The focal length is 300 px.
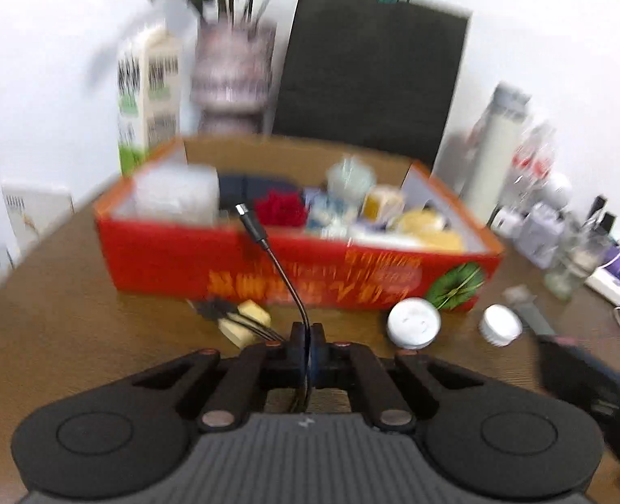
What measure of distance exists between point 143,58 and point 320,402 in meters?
0.41

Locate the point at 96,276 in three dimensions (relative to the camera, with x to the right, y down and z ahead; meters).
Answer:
(-0.186, 0.021, 0.217)

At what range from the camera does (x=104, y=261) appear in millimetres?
233

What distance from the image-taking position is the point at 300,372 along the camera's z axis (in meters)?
0.10

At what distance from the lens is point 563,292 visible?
30.9cm

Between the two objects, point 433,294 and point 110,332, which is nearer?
point 110,332

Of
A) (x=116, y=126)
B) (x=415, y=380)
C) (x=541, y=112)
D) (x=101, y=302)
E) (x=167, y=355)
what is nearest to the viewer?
(x=415, y=380)

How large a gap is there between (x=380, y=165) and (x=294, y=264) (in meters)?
0.26

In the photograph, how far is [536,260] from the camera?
1.244ft

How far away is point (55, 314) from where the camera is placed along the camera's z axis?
173mm

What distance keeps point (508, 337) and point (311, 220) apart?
22.0 centimetres

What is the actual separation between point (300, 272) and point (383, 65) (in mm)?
336

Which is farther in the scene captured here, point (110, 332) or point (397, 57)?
point (397, 57)

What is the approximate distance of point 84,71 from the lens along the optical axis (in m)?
0.45

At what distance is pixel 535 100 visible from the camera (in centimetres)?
42.8

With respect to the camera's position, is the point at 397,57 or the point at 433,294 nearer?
the point at 433,294

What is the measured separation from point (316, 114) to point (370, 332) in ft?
1.05

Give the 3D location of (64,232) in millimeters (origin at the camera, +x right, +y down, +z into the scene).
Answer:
(-273, -23, 256)

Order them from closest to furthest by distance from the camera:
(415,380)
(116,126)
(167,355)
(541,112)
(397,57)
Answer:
(415,380) < (167,355) < (397,57) < (541,112) < (116,126)

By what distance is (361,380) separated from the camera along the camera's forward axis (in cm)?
7.5

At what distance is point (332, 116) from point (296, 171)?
10.7cm

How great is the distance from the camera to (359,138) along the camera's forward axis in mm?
422

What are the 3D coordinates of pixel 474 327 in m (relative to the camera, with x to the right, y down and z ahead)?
(0.150, 0.068, 0.242)
